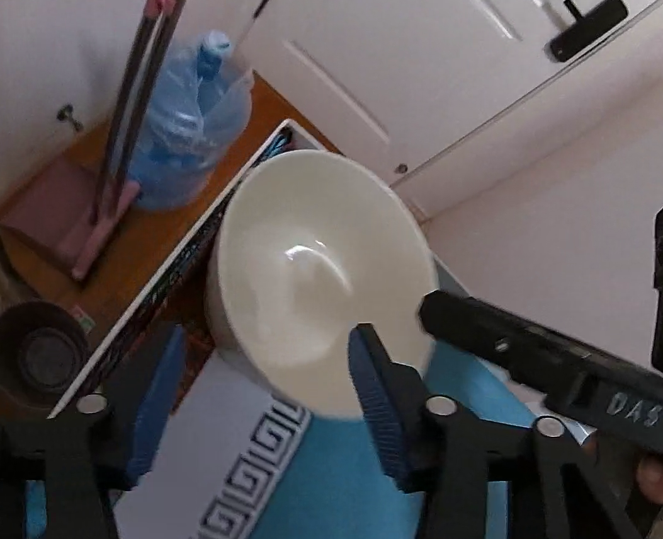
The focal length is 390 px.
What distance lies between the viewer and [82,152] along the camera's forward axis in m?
0.81

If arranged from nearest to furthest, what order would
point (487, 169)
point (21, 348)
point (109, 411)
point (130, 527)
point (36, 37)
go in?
1. point (109, 411)
2. point (130, 527)
3. point (36, 37)
4. point (21, 348)
5. point (487, 169)

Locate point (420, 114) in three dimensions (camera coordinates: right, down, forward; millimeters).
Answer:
(285, -461, 1090)

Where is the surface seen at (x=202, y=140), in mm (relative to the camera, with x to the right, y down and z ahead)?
(-239, -243, 671)

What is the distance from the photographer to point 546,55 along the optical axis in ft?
2.57

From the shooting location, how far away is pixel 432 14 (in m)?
0.84

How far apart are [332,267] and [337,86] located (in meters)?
1.10

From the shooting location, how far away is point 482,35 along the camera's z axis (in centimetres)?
82.7

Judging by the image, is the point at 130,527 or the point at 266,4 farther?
the point at 266,4

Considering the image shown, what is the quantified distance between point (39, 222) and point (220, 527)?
861 mm

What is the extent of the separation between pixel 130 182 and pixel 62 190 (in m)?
0.21

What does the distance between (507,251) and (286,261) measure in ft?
2.88

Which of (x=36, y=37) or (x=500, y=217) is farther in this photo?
(x=500, y=217)

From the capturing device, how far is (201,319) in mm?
160

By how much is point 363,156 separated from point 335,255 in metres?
1.16

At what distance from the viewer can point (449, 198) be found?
4.172 ft

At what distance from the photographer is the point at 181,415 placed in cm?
14.6

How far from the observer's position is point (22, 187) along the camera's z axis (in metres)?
0.70

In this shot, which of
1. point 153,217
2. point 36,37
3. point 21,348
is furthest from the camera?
point 153,217

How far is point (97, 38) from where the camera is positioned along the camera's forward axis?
559 mm

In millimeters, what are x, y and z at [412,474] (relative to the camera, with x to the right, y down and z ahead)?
(20, 47, 79)

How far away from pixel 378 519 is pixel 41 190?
949mm

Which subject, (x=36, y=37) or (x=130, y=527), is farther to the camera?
(x=36, y=37)
